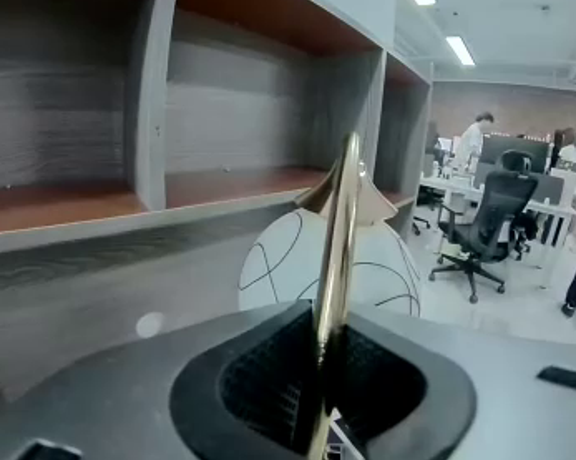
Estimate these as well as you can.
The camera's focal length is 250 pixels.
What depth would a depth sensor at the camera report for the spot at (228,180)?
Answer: 27.8 cm.
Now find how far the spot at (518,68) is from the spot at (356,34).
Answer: 493.2 cm.
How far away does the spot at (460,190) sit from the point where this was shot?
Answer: 193.7 cm.
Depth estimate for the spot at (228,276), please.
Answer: 41.5 cm.
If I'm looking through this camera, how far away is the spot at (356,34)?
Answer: 24.9 cm.
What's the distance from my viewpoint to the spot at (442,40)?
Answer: 255.9 cm.
